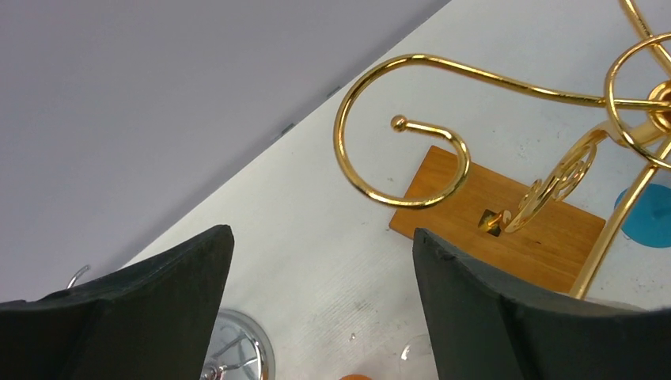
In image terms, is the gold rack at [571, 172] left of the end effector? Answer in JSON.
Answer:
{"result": false}
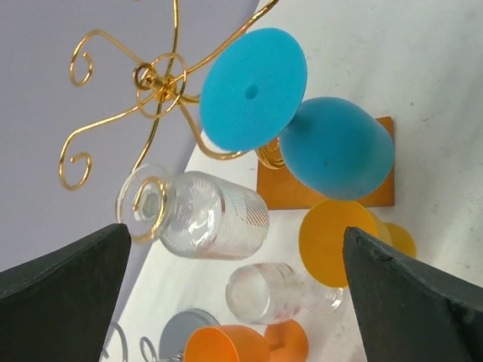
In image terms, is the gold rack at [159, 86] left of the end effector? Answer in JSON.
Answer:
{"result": true}
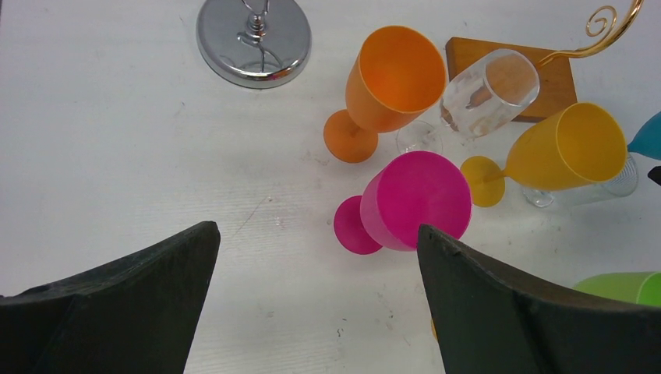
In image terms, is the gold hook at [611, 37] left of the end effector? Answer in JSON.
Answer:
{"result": false}
